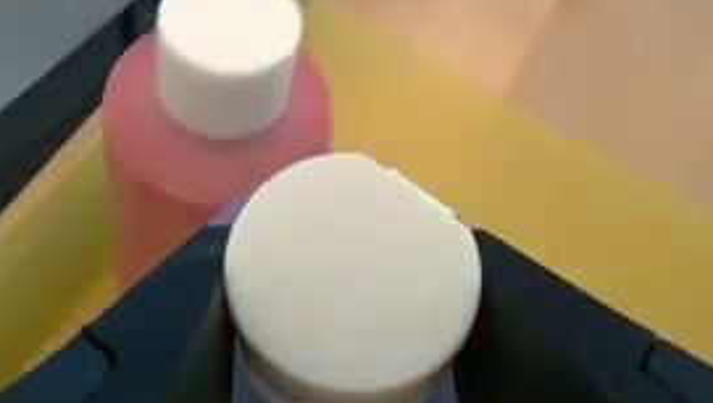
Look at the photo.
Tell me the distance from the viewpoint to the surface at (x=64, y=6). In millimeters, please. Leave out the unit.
1408
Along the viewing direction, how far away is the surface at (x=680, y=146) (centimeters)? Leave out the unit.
38.0
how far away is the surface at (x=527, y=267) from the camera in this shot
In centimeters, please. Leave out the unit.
9.6
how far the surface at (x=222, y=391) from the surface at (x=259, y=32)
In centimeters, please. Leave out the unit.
8.4
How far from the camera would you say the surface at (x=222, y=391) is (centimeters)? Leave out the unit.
8.9
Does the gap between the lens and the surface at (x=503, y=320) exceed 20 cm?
No.
